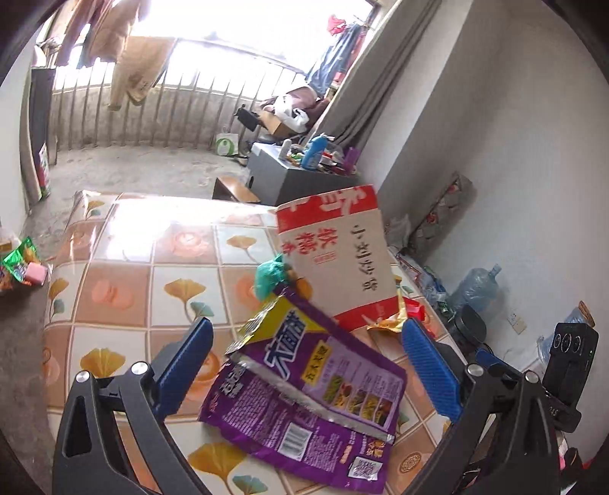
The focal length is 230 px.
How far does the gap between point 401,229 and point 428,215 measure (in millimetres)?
239

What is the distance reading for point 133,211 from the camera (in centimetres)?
31.2

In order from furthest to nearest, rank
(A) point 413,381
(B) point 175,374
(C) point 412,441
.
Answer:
1. (A) point 413,381
2. (C) point 412,441
3. (B) point 175,374

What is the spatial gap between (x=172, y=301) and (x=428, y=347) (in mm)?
252

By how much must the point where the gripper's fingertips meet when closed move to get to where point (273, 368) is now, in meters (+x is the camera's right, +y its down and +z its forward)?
(-0.028, 0.069, 0.068)

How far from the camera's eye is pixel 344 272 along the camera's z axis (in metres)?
0.270

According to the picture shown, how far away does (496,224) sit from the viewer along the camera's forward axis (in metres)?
1.162

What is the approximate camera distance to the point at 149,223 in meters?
0.309

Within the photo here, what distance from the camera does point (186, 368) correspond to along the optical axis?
7.7 cm

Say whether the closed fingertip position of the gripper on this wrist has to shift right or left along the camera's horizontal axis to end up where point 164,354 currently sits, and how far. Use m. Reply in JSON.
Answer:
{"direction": "left", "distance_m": 0.055}

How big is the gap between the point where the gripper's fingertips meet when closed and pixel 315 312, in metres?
0.131

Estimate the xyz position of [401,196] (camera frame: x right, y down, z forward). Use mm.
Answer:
(655, -403, 1439)

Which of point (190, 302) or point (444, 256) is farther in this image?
point (444, 256)

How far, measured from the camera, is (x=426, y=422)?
21.6 cm

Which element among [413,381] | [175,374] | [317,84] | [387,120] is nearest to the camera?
[175,374]

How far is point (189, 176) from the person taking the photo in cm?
140.1

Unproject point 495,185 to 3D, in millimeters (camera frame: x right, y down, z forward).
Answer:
(1294, -479, 1133)

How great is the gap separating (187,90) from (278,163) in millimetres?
1359

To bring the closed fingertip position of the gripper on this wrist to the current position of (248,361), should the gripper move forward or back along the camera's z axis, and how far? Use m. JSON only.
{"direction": "forward", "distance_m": 0.059}

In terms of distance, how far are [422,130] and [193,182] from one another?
1471 mm

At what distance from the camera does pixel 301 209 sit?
25.6 centimetres

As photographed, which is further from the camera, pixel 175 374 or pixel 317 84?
pixel 317 84

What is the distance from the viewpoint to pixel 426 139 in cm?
116.5

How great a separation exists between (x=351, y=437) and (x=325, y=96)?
5.792 feet

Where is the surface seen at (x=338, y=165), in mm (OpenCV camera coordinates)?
(192, -511, 1238)

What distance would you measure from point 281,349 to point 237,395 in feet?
0.213

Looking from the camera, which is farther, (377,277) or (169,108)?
(169,108)
